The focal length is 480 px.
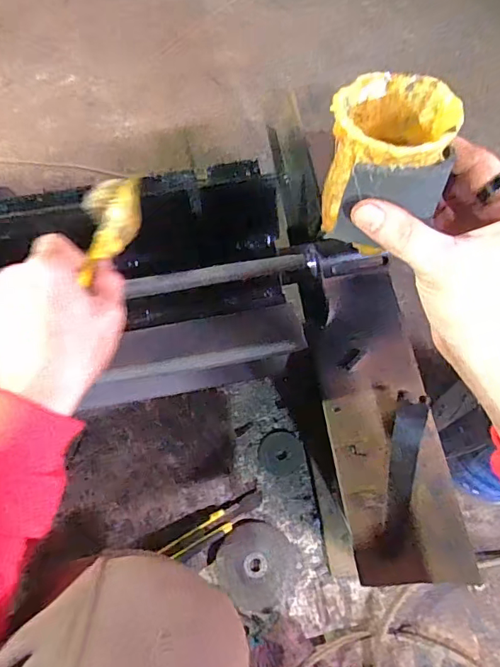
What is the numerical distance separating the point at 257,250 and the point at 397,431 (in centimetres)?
21.9

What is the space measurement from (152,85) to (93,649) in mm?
967

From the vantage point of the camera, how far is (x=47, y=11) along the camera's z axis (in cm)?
102.2

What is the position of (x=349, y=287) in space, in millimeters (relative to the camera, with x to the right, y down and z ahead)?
(103, -47, 496)

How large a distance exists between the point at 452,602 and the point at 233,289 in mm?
454

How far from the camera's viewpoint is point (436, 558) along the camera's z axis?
1.343ft

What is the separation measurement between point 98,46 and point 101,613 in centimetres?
106.7

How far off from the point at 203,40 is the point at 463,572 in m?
1.036

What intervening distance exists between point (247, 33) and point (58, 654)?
108.6cm

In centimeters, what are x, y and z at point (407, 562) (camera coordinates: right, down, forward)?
(13.4, 19.5, 40.9)

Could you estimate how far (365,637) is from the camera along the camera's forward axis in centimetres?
55.9

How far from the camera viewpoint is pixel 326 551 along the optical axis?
59.7 centimetres

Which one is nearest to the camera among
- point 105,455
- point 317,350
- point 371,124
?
point 371,124

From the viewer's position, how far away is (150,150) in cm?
87.4

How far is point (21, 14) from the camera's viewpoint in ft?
3.336

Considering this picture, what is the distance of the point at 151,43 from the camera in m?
0.991

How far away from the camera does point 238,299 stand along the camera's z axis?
487mm

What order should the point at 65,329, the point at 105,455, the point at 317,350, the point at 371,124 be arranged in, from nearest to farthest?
the point at 371,124 < the point at 65,329 < the point at 317,350 < the point at 105,455

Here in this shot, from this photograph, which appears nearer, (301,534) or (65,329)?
(65,329)

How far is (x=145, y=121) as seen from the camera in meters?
0.899

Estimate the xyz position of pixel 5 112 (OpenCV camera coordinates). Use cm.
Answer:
(-46.9, -42.4, 91.9)

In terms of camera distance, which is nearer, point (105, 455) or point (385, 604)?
point (385, 604)

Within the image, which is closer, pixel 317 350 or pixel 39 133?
pixel 317 350
